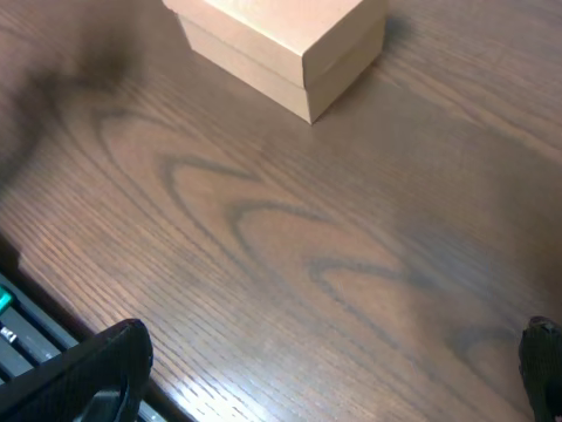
> Along the line the hand is pointing, how far ahead of the fingertips does the box seen at x=297, y=46 lie? Give it in centimeters. Round it. Answer in a sentence.
Measured along the approach axis, the fingertips are short of the box seen at x=297, y=46 by 28 centimetres.
> Vertical misalignment, gripper frame, to the box seen at x=297, y=46: how much and which way? Give it in centimeters. Round it. Answer in a sentence.
To line the gripper up with the box seen at x=297, y=46 in its own frame, it must move 6 centimetres up.
> Estimate the left/right move needed to align the gripper with the box seen at x=297, y=46. Give it in centimeters. Round it. Answer in a sentence.
Lining my fingers up with the box seen at x=297, y=46 takes a sideways move of 3 centimetres to the left.
